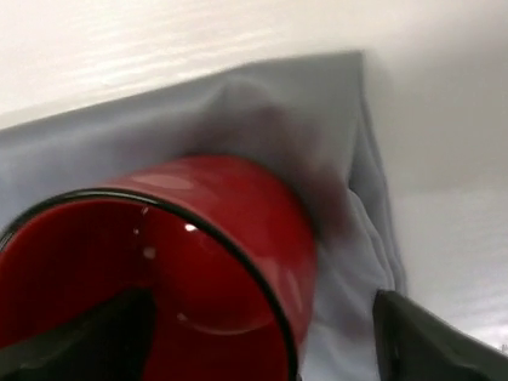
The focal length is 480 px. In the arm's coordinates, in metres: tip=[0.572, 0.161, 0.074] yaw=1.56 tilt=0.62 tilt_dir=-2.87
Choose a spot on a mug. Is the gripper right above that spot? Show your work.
Mug: pixel (235, 322)
Going straight down, the gripper lands at: (288, 254)
Error right in the picture ≈ -0.021 m
Error up in the picture ≈ -0.029 m
Picture right, in the arm's axes = (cos(yaw), sin(yaw)) = (cos(1.56), sin(1.56)) = (0.011, 1.000)
Picture up, in the arm's axes = (-sin(yaw), cos(yaw)) = (-1.000, 0.011)
Move = error right × picture right + error up × picture up = -0.021 × (0.011, 1.000) + (-0.029) × (-1.000, 0.011) = (0.029, -0.021) m
Target = tip + move = (0.572, 0.161) + (0.029, -0.021) = (0.601, 0.140) m
Distance to move = √(0.029² + (-0.021)²) = 0.036 m
Lined up (within 0.02 m)? 0.036 ≥ 0.02, so no
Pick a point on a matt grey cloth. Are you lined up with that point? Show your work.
Matt grey cloth: pixel (291, 114)
Going straight down, the gripper lands at: (288, 254)
Error right in the picture ≈ 0.001 m
Error up in the picture ≈ 0.055 m
Picture right, in the arm's axes = (cos(yaw), sin(yaw)) = (cos(1.56), sin(1.56)) = (0.011, 1.000)
Picture up, in the arm's axes = (-sin(yaw), cos(yaw)) = (-1.000, 0.011)
Move = error right × picture right + error up × picture up = 0.001 × (0.011, 1.000) + 0.055 × (-1.000, 0.011) = (-0.055, 0.002) m
Target = tip + move = (0.572, 0.161) + (-0.055, 0.002) = (0.517, 0.163) m
Distance to move = √((-0.055)² + 0.002²) = 0.055 m
Lined up (within 0.02 m)? 0.055 ≥ 0.02, so no
